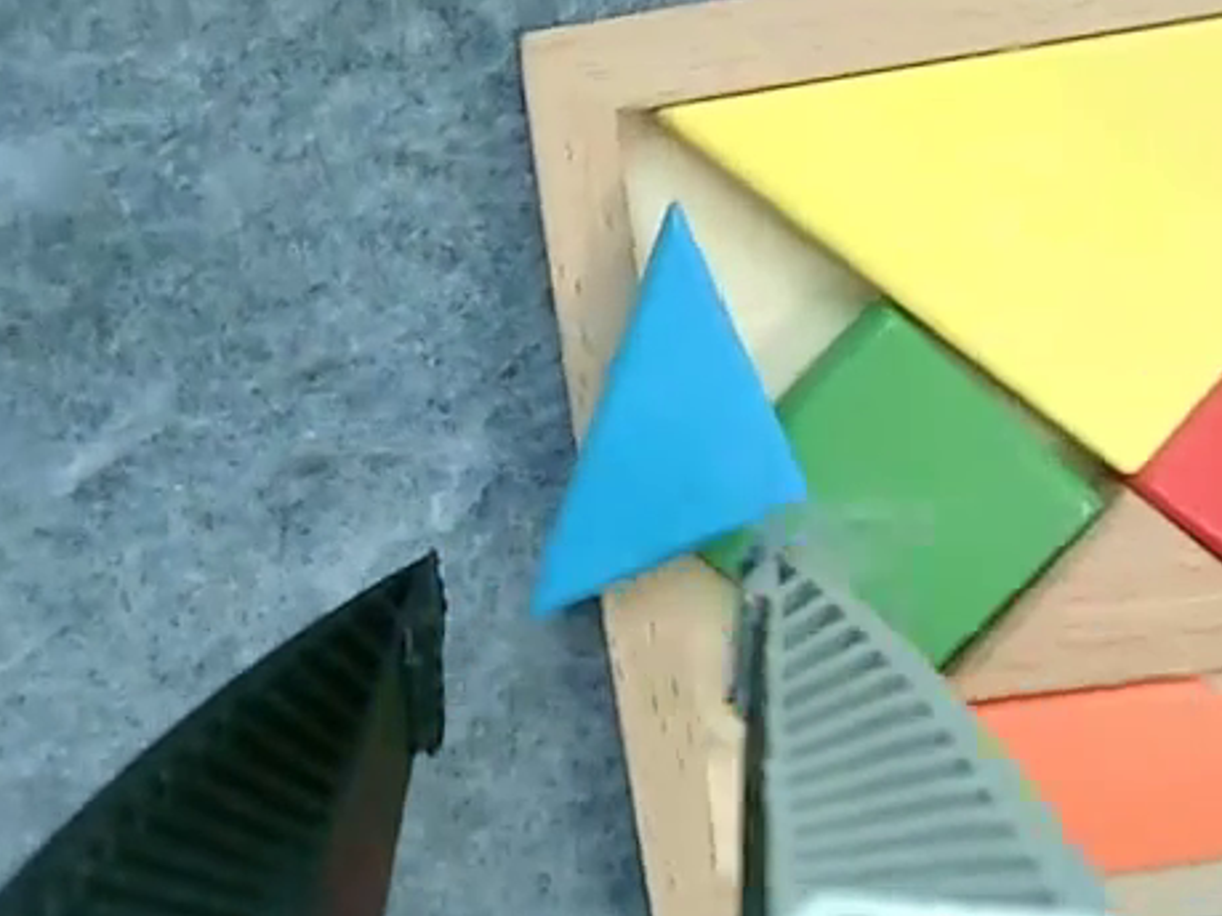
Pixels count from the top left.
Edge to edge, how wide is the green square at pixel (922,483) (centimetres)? about 3.6 centimetres
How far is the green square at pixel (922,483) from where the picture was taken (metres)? about 0.137 metres
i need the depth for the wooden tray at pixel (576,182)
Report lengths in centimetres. about 13.2 centimetres
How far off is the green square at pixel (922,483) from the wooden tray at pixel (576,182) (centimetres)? about 5.2 centimetres
